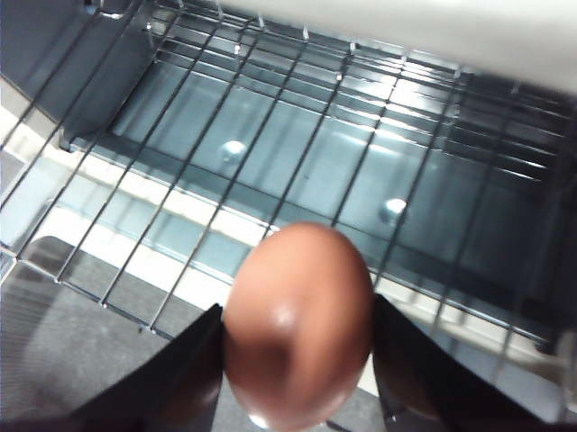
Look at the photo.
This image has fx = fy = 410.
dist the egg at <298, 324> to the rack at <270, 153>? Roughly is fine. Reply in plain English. Around 158 mm.
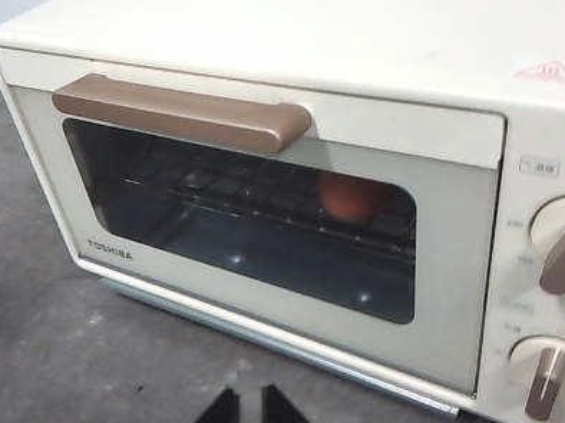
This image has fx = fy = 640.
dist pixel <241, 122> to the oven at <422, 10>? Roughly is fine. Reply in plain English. Around 107 mm.
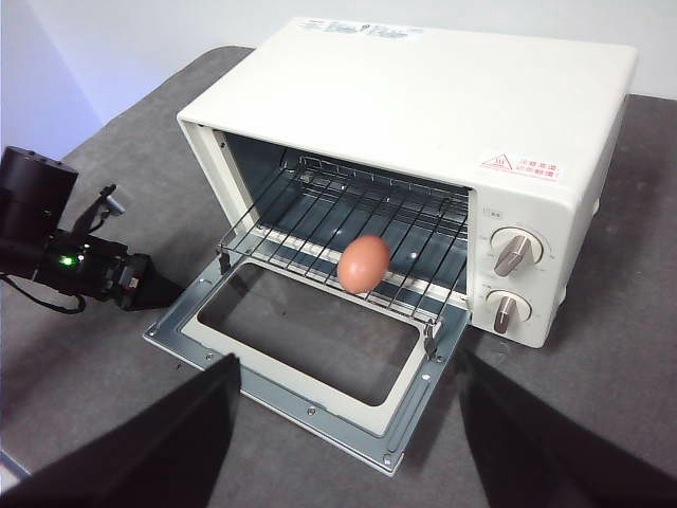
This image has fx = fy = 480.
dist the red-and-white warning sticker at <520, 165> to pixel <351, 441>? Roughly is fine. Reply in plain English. Around 259 mm.
